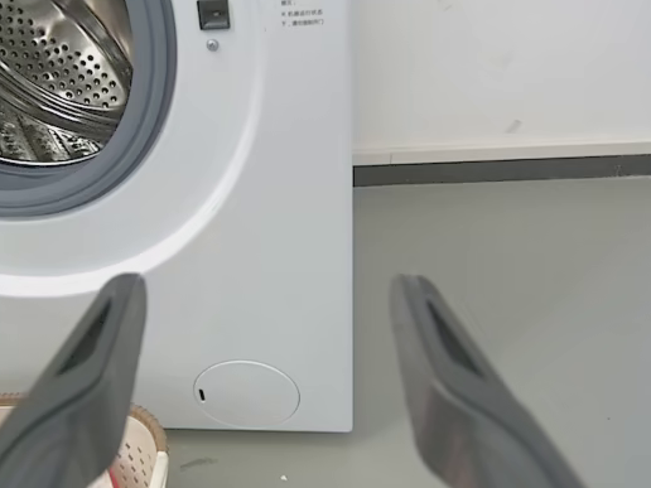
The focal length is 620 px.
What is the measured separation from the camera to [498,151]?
1.14 metres

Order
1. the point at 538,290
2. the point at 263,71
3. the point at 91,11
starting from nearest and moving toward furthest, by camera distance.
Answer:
the point at 263,71 → the point at 91,11 → the point at 538,290

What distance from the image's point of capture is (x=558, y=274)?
96.3cm

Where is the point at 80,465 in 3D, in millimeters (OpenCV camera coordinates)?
(-32, 29, 77)

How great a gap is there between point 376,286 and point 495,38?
1.459 ft

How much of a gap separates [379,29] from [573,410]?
24.89 inches

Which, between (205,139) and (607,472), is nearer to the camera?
(205,139)

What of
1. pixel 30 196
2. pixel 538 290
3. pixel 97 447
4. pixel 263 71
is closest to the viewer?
pixel 97 447

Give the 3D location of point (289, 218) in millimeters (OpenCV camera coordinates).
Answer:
(-32, -22, 524)

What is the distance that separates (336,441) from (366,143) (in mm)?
582

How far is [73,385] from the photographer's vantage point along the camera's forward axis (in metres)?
0.08

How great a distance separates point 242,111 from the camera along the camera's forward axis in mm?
485

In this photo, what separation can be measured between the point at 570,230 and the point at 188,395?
27.46 inches

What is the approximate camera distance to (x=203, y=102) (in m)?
0.48

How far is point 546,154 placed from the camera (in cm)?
113.6

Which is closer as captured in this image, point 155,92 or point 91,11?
point 155,92

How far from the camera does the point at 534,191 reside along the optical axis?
116.0 centimetres

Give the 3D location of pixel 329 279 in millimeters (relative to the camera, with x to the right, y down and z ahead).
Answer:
(2, 31, 563)

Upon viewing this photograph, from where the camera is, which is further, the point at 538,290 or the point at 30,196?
the point at 538,290

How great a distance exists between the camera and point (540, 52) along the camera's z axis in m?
1.05

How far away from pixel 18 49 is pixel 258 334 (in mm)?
553

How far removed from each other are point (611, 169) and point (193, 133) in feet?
2.98

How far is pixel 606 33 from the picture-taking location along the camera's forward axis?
3.400 feet
